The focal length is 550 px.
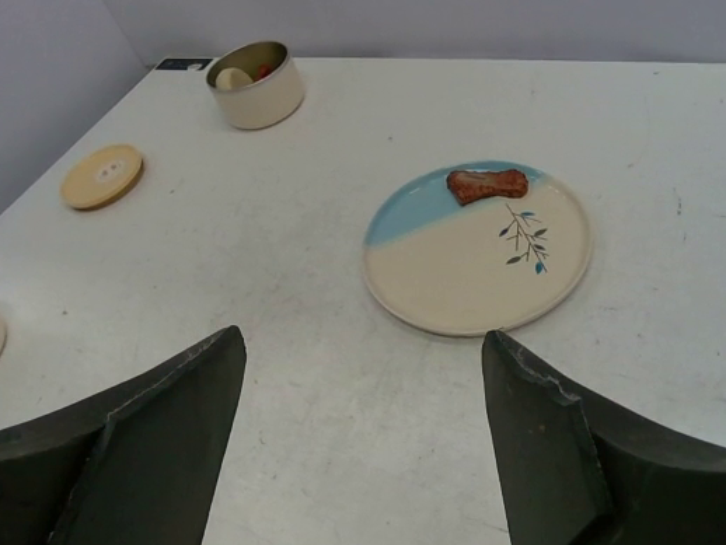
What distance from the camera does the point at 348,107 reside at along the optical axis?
71.3 cm

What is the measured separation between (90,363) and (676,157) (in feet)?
1.970

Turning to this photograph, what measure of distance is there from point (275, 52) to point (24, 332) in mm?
460

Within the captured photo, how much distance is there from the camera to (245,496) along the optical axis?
0.410 metres

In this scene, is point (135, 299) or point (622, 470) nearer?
point (622, 470)

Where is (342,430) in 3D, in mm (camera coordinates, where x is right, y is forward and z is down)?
(-16, 423, 122)

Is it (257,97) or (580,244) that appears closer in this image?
(580,244)

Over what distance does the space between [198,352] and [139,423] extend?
36 millimetres

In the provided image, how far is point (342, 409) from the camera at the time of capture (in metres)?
0.435

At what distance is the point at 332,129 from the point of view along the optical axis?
0.689 meters

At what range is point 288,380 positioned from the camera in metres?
0.468

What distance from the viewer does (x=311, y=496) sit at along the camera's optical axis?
396mm

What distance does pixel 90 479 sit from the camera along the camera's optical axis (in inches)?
2.94

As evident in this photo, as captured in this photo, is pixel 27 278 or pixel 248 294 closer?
pixel 248 294

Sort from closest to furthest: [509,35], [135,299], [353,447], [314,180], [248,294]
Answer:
1. [353,447]
2. [248,294]
3. [135,299]
4. [314,180]
5. [509,35]

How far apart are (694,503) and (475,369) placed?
38.7 centimetres

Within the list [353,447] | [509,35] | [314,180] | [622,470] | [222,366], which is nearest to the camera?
[622,470]

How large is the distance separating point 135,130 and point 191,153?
0.143m

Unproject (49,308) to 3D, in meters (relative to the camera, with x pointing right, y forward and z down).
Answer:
(-0.344, 0.612, 0.040)

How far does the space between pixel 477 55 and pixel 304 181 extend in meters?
0.291

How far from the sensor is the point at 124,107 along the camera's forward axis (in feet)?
2.900

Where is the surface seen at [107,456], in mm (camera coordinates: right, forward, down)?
(-37, 79, 26)

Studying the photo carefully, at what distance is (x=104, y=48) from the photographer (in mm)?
920
